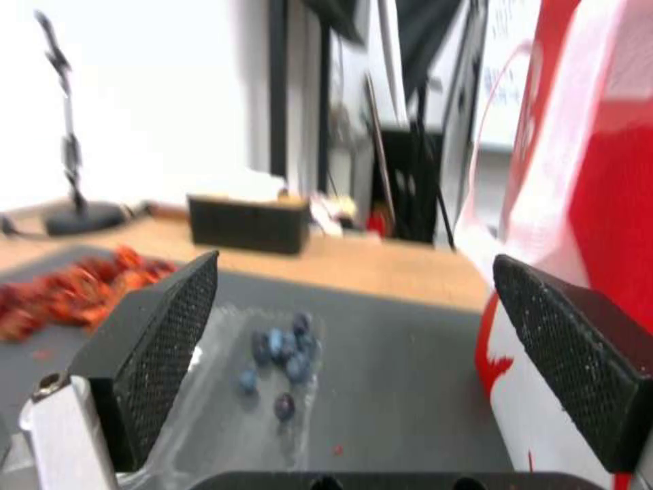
Q1. How far is the point at [285, 30] from where the picture was taken? A rough figure will do.
A1. 31 inches

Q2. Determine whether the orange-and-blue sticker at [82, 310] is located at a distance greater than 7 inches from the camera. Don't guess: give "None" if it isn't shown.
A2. None

Q3. What's the straight distance from the blueberries at [282, 354] over to the point at [513, 99]? A rough figure will do. Don't guess: give "None" if it isn't shown.
A3. 94 inches

